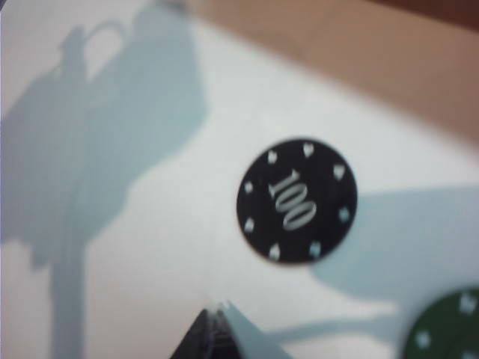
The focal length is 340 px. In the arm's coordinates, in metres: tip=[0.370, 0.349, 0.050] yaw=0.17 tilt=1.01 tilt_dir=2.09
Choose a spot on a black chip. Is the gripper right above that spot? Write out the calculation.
Black chip: pixel (297, 200)
Spot straight below the gripper: (232, 311)
Gap right in the picture: about 0.023 m
Gap up in the picture: about 0.032 m
Picture right, in the arm's axes = (cos(yaw), sin(yaw)) = (cos(0.17), sin(0.17)) = (0.986, 0.169)
Picture up, in the arm's axes = (-sin(yaw), cos(yaw)) = (-0.169, 0.986)
Move = gap right * picture right + gap up * picture up = 0.023 * (0.986, 0.169) + 0.032 * (-0.169, 0.986) = (0.017, 0.035) m
Goal = tip + move = (0.370, 0.349) + (0.017, 0.035) = (0.387, 0.384) m
Distance to move = sqrt(0.017^2 + 0.035^2) = 0.039 m
Lined up (within 0.02 m)? 0.039 >= 0.02, so no
